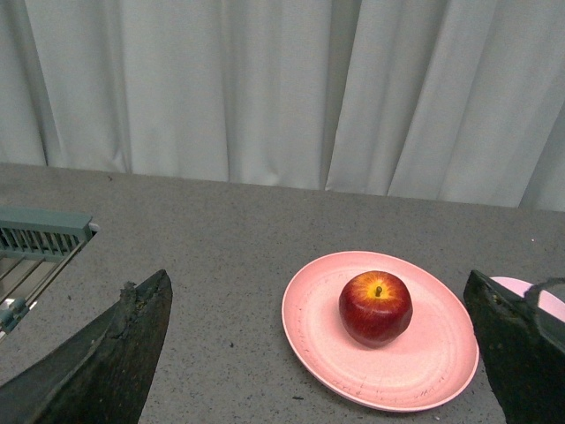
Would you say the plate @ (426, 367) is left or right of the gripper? right
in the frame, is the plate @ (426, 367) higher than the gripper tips No.
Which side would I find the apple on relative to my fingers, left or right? right
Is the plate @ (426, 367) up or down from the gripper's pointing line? down
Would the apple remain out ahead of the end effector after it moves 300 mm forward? No.
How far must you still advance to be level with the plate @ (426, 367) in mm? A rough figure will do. 175
